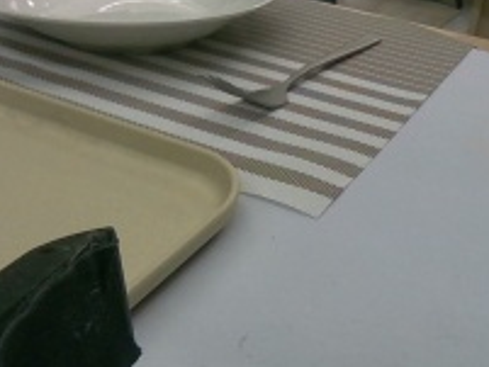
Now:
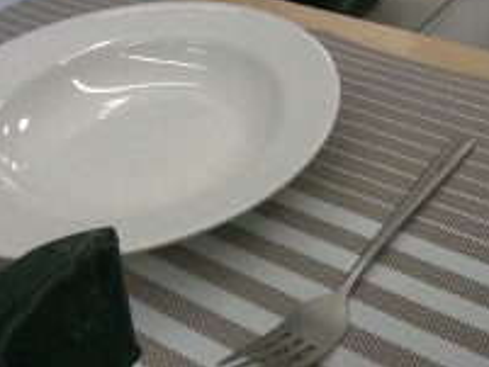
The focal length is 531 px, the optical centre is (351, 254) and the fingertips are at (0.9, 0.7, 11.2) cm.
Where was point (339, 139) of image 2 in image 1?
[276, 30]
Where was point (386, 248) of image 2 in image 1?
[313, 74]
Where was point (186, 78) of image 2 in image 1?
out of view
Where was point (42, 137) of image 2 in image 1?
[54, 1]
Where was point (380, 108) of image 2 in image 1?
[309, 20]
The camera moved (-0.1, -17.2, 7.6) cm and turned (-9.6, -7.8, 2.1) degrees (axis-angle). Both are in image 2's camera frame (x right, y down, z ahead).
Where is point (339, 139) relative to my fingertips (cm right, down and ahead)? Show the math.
Same point in image 1: (276, 30)
Lens distortion: small
Without the rotation = (276, 30) rotated by (9.6, 7.8, -2.1) degrees = (335, -79)
Parallax in y = -79 - 139 = -218 px
Pixels from centre = -79 - 254 = -333 px
Depth = (focal length · move down - pixels from centre · move ahead) / parallax = (531 · (-17.2) - (-333) · 7.6) / (-218) = (-9133.2 - (-2530.8)) / (-218) = -6602.4 / (-218) = 30.3 cm
Right of the camera = (x - centre x) · depth / focal length = (339 - 351) · 30.3 / 531 = -0.7 cm
Down from the camera = (y - centre y) · depth / focal length = (139 - 254) · 30.3 / 531 = -6.6 cm
From the fingertips = (right, down, depth) - fingertips = (-0.7, -6.6, 30.3) - (0.9, 0.7, 11.2) = (-1.6, -7.3, 19.1) cm
Would closing now pinch that exact spot? no
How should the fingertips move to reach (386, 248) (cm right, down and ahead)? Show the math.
Same point in image 1: (313, 74)
Lens distortion: small
Without the rotation = (313, 74) rotated by (9.6, 7.8, -2.1) degrees = (377, -32)
Parallax in y = -32 - 248 = -280 px
Pixels from centre = -32 - 254 = -286 px
Depth = (focal length · move down - pixels from centre · move ahead) / parallax = (531 · (-17.2) - (-286) · 7.6) / (-280) = (-9133.2 - (-2173.6)) / (-280) = -6959.6 / (-280) = 24.9 cm
Right of the camera = (x - centre x) · depth / focal length = (386 - 351) · 24.9 / 531 = 1.6 cm
Down from the camera = (y - centre y) · depth / focal length = (248 - 254) · 24.9 / 531 = -0.3 cm
From the fingertips = (right, down, depth) - fingertips = (1.6, -0.3, 24.9) - (0.9, 0.7, 11.2) = (0.7, -1.0, 13.7) cm
Would closing now pinch that exact spot? no
